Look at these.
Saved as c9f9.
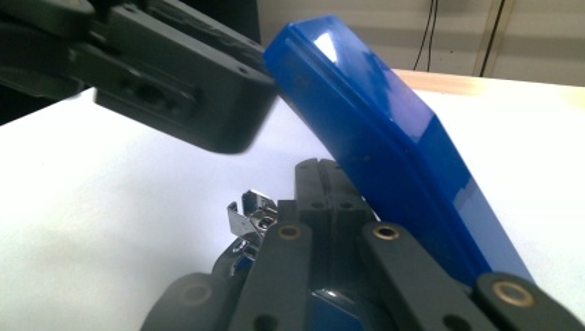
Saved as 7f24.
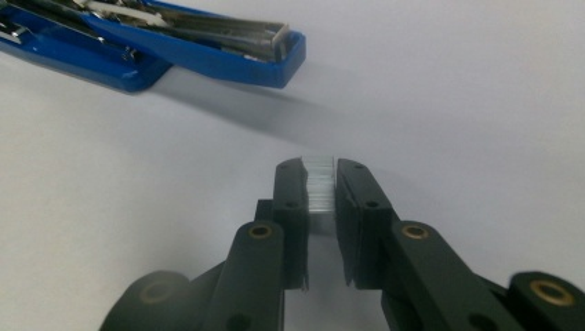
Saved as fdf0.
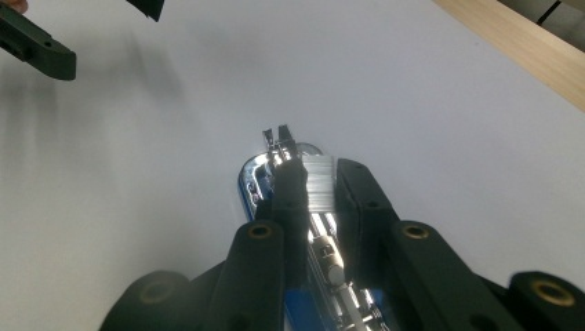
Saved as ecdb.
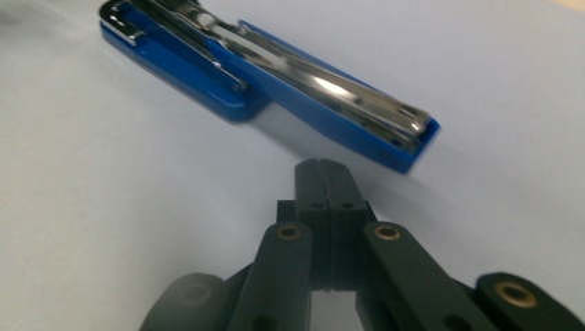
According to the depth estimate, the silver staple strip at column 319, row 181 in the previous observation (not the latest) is 9.6cm from the camera.
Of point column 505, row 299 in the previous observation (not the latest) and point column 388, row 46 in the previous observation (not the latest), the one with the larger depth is point column 388, row 46 in the previous observation (not the latest).
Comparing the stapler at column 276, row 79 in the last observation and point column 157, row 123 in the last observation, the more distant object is point column 157, row 123 in the last observation.
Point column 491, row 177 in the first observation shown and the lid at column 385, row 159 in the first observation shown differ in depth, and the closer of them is the lid at column 385, row 159 in the first observation shown.
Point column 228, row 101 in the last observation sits 15.5cm from the camera.
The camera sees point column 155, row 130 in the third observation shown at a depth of 22.7cm.
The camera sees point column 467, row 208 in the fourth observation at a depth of 13.6cm.
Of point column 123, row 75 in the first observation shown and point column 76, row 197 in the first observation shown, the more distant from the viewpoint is point column 76, row 197 in the first observation shown.
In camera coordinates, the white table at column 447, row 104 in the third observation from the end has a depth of 14.4cm.
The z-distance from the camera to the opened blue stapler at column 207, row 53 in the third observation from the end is 12.4cm.
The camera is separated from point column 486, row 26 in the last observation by 21.0cm.
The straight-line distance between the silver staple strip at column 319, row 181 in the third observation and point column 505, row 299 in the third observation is 5.4cm.
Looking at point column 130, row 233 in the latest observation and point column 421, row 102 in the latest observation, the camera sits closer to point column 130, row 233 in the latest observation.
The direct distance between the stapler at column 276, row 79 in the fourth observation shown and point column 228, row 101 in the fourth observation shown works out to 3.4cm.
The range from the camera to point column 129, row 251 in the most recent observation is 12.4cm.
